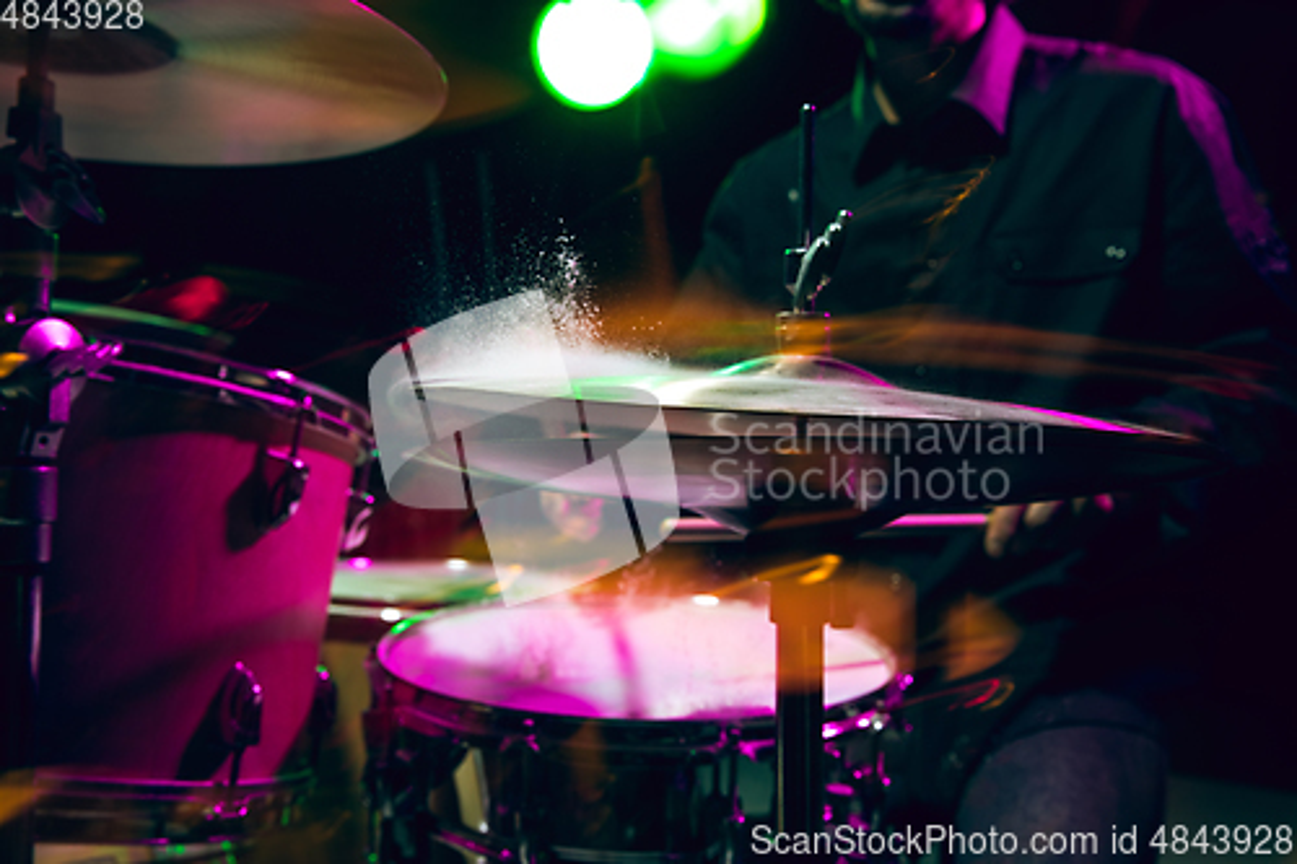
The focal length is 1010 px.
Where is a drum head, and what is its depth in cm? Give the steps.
Location: (618, 660)
Endpoints: (380, 655), (893, 665)
Size in pixels = √((893 − 380)² + (665 − 655)²) = 513 px
Real size ≈ 35.8 cm
Distance from the camera = focal length × real size ÷ size in pixels = 1010 × 35.8 ÷ 513 = 70.5 cm
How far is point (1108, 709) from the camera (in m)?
0.781
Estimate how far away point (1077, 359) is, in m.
0.921
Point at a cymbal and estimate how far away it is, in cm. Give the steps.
Location: (792, 444)
Endpoints: (380, 429), (1212, 460)
Size in pixels = √((1212 − 380)² + (460 − 429)²) = 833 px
Real size ≈ 35.0 cm
Distance from the camera = focal length × real size ÷ size in pixels = 1010 × 35.0 ÷ 833 = 42.4 cm
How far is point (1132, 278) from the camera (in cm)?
91.9
